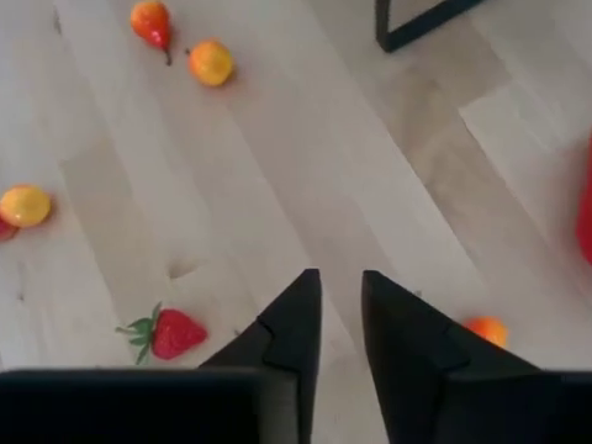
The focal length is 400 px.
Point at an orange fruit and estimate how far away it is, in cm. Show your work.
Location: (211, 61)
Endpoints: (195, 46), (227, 78)
Apparent size = √((227 − 195)² + (78 − 46)²) = 45 px
Real size ≈ 3.1 cm
Depth = focal length × real size / apparent size = 400 × 3.1 / 45 = 27.6 cm
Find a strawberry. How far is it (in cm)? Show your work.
Location: (167, 333)
Endpoints: (152, 314), (177, 357)
Apparent size = √((177 − 152)² + (357 − 314)²) = 50 px
Real size ≈ 3.2 cm
Depth = focal length × real size / apparent size = 400 × 3.2 / 50 = 25.6 cm
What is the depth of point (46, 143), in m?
0.32
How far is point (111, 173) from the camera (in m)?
0.31
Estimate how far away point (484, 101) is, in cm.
28.1
